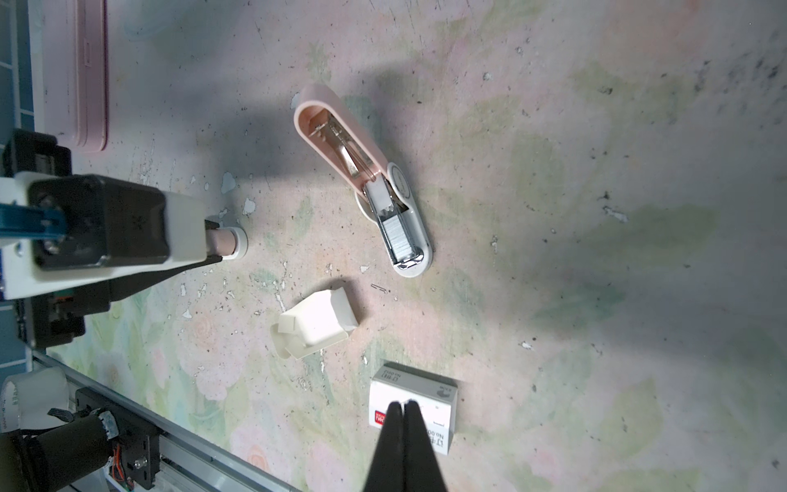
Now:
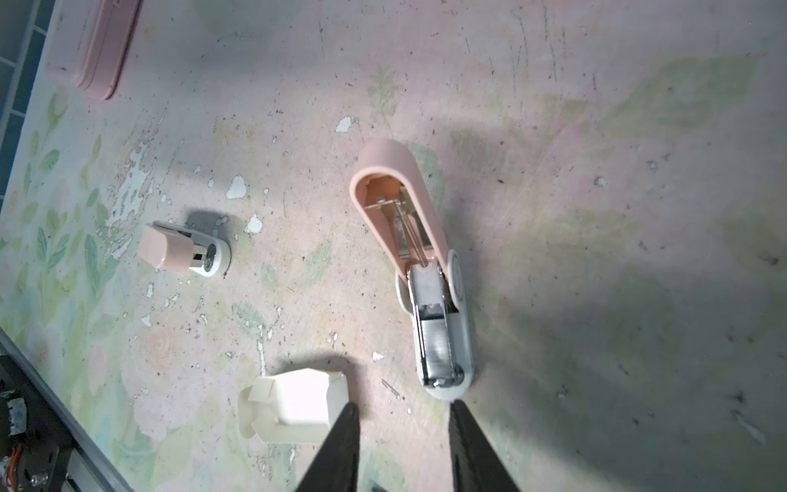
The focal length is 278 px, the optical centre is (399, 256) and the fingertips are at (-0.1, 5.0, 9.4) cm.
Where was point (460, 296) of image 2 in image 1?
[406, 195]
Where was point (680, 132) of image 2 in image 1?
[533, 18]
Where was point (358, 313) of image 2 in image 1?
[342, 242]
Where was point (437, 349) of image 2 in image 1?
[398, 238]
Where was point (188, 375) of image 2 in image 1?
[231, 341]
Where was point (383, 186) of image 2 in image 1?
[318, 118]
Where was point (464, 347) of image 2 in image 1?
[418, 233]
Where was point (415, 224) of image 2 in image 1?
[356, 148]
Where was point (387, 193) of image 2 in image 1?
[321, 122]
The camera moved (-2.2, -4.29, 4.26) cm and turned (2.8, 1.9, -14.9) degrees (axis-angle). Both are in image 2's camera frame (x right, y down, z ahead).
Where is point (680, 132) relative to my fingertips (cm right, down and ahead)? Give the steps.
Same point in image 1: (533, 18)
Lens distortion: small
With the camera's turn undone = (533, 18) rotated by (-2.8, -1.9, 14.9) degrees = (569, 83)
Shift in x = 569 - 680 = -111 px
Pixels from centre = 569 - 399 = 170 px
Depth = (focal length * move right - pixels from centre * move ahead) / shift = (278 * (-2.2) - 170 * 4.26) / (-111) = (-611.6 - 724.2) / (-111) = -1335.8 / (-111) = 12.0 cm
Right of the camera: about 12.1 cm
Down from the camera: about -5.1 cm
Offset = (right, down, depth) - fingertips = (12.1, -5.1, 12.0) - (-0.1, 5.0, 9.4) = (12.2, -10.1, 2.6) cm
Would the fingertips close on that exact spot? no
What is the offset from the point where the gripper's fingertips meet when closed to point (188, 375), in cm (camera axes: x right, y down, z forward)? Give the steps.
Same point in image 1: (231, 341)
Lens distortion: small
With the camera's turn undone = (231, 341) rotated by (-2.8, -1.9, 14.9) degrees = (197, 309)
Shift in y = 309 - 375 = -66 px
Pixels from centre = 309 - 256 = 53 px
Depth = (focal length * move down - pixels from centre * move ahead) / shift = (278 * (-4.29) - 53 * 4.26) / (-66) = (-1192.62 - 225.78) / (-66) = -1418.4 / (-66) = 21.5 cm
Right of the camera: about -16.5 cm
Down from the camera: about 8.6 cm
Offset = (right, down, depth) - fingertips = (-16.5, 8.6, 21.5) - (-0.1, 5.0, 9.4) = (-16.4, 3.6, 12.1) cm
Would the fingertips close on that exact spot? no
